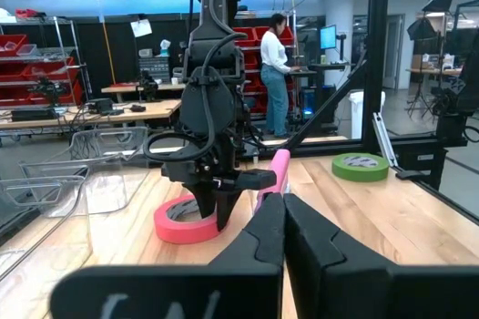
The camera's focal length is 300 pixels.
Which direction along each gripper axis, and how far, to get the fingertips on the pink tape roll located at <177, 232>? Use a full sentence.

To land the fingertips on the pink tape roll located at <177, 232>, translate the gripper 128 millimeters to the left, 193 millimeters down and 269 millimeters forward.

